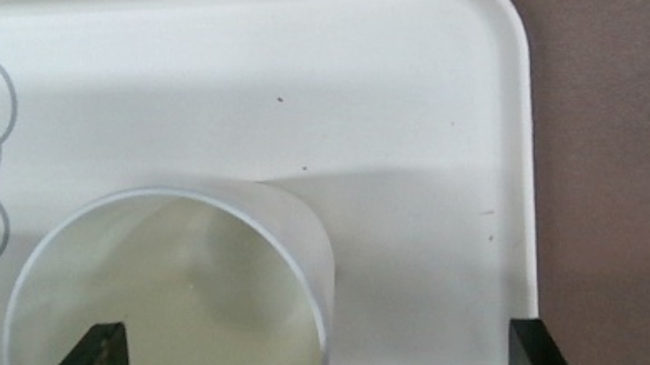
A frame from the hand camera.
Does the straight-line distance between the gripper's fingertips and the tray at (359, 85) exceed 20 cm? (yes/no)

no

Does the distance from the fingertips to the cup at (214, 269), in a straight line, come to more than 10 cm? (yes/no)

no

